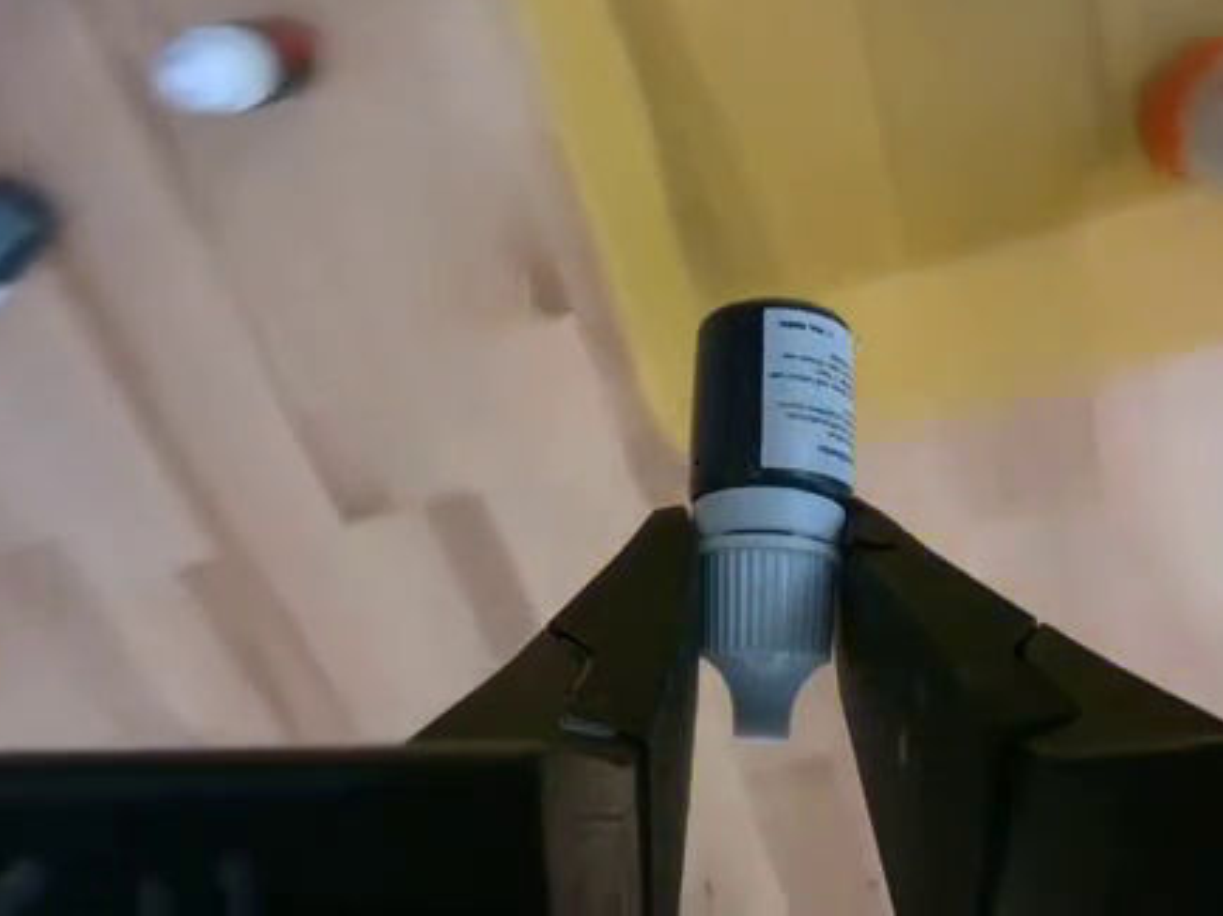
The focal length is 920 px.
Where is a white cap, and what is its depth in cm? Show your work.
Pixel: (221, 71)
Edge pixels: (219, 26), (219, 114)
Span in pixels = 114 - 26 = 88 px
Physical span: about 1.8 cm
Distance from the camera = focal length * physical span / span in pixels = 920 * 1.8 / 88 = 18.8 cm
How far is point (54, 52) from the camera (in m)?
0.220
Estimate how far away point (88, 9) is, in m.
0.216
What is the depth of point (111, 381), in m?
0.255
